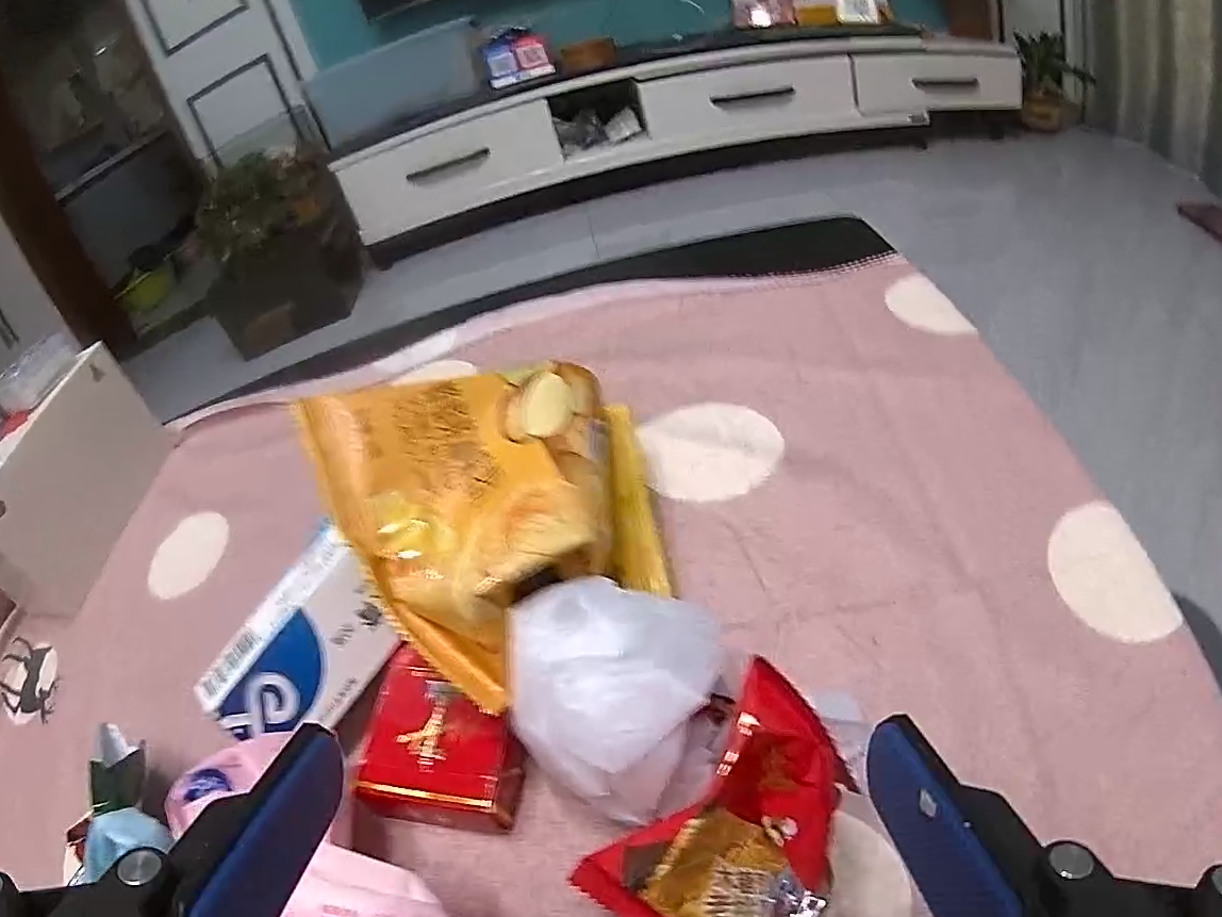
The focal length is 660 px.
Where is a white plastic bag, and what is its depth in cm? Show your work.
Location: (610, 672)
Edge pixels: (579, 800), (640, 591)
Apparent size = √((640 - 579)² + (800 - 591)²) = 218 px
True size ≈ 6.2 cm
Distance = focal length · true size / apparent size = 660 · 6.2 / 218 = 18.8 cm
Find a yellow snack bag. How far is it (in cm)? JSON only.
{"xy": [472, 491], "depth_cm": 22.1}
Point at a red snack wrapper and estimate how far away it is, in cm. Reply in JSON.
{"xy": [727, 853], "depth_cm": 16.2}
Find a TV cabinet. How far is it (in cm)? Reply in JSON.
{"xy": [674, 118], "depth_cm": 148.2}
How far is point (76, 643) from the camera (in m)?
0.34
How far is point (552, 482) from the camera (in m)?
0.21
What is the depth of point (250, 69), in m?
1.40
